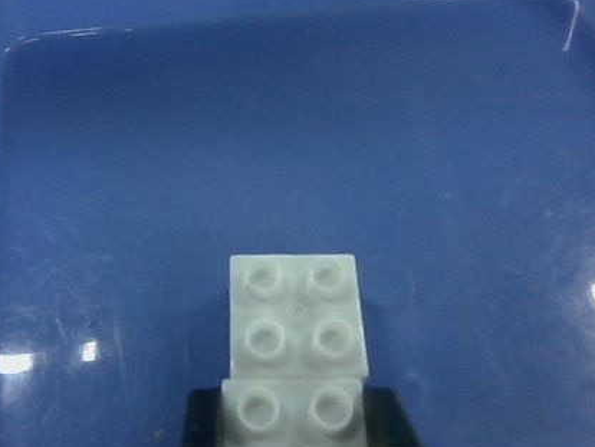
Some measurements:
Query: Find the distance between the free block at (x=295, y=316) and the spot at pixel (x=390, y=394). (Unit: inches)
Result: Roughly 1 in
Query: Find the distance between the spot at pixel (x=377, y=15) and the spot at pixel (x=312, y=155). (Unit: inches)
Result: Roughly 3 in
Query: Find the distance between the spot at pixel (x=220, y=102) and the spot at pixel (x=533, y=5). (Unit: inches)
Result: Roughly 5 in
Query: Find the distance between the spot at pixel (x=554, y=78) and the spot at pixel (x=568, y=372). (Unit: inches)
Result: Roughly 4 in
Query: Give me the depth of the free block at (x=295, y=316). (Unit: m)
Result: Roughly 0.16 m
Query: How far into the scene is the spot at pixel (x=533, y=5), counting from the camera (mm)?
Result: Roughly 261 mm
